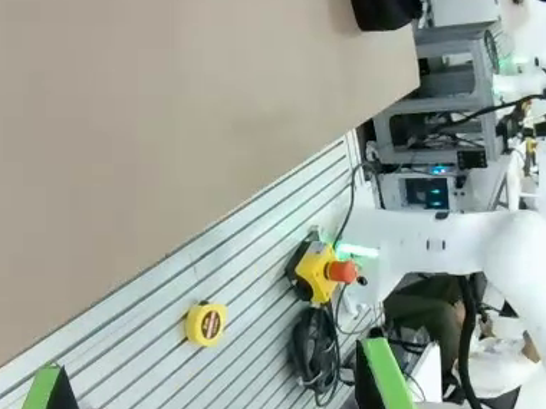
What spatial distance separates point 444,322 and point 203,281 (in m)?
2.075

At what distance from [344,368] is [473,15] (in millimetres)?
2935

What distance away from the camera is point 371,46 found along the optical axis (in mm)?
828

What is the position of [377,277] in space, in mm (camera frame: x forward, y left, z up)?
(979, -200, -138)

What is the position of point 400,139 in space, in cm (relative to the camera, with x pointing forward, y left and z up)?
(299.4, -74.9, 37.7)

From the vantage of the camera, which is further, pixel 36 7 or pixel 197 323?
pixel 197 323

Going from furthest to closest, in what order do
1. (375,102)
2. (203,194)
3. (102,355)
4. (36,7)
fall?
(375,102), (102,355), (203,194), (36,7)

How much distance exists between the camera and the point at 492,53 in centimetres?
261.4

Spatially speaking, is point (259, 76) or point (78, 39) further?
point (259, 76)

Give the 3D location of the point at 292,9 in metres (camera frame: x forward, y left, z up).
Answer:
(0.628, -0.029, 0.246)

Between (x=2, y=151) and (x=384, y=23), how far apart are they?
0.615 m

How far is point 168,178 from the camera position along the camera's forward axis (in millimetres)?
464

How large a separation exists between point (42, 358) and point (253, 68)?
0.393 metres

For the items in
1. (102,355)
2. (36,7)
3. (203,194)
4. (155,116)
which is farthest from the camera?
(102,355)

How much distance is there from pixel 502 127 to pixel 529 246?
6.836 feet

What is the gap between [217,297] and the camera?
0.739 metres

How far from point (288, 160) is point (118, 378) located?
337 mm

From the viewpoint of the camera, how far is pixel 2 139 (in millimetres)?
328

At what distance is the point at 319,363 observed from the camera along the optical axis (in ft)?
2.982

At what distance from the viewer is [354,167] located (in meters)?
1.082

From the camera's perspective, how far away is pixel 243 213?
2.563 feet

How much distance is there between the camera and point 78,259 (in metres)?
0.384

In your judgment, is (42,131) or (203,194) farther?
(203,194)
